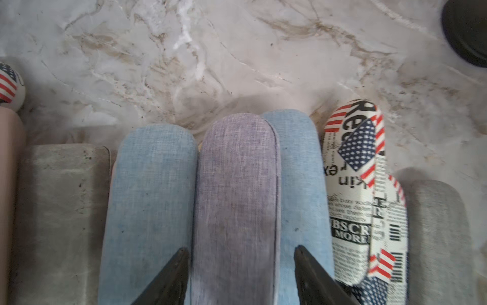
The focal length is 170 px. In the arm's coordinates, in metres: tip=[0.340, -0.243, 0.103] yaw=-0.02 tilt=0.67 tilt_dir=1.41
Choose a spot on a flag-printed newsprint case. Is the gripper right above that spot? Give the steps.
Flag-printed newsprint case: pixel (366, 195)
Going straight down, the gripper lands at: (240, 252)
Gap right in the image: about 0.104 m
Gap up in the image: about 0.030 m
Image right, in the arm's axes = (cos(yaw), sin(yaw)) = (cos(-0.02), sin(-0.02)) = (1.000, -0.020)
Image up, in the arm's axes = (-sin(yaw), cos(yaw)) = (0.020, 1.000)
Move = gap right * image right + gap up * image up = 0.104 * (1.000, -0.020) + 0.030 * (0.020, 1.000) = (0.105, 0.028) m
Goal = tip + move = (0.340, -0.243) + (0.105, 0.028) = (0.445, -0.215) m
Length of the move = sqrt(0.105^2 + 0.028^2) = 0.109 m
Lined up (within 0.02 m)? 0.109 >= 0.02, so no
